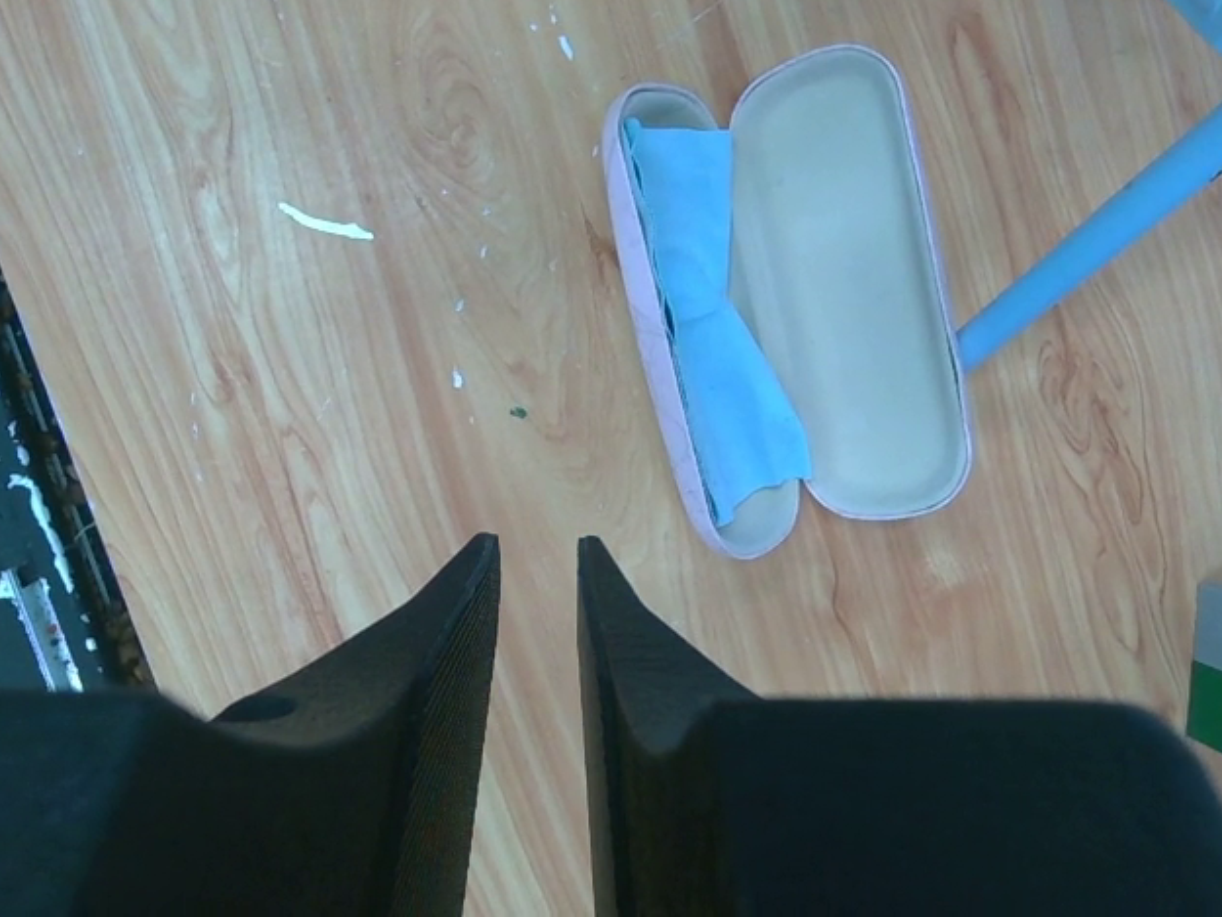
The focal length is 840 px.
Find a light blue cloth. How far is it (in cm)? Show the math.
Location: (716, 349)
Opposite edges: (667, 128), (761, 490)
Apparent size = sqrt((761 - 667)^2 + (490 - 128)^2) = 374 px
Physical size: about 13.0 cm
Distance = focal length * physical size / apparent size = 840 * 13.0 / 374 = 29.2 cm
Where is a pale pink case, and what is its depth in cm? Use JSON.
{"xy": [843, 313], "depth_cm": 30.2}
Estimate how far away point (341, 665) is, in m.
0.088
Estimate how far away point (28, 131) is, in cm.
28.6
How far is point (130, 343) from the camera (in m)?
0.293
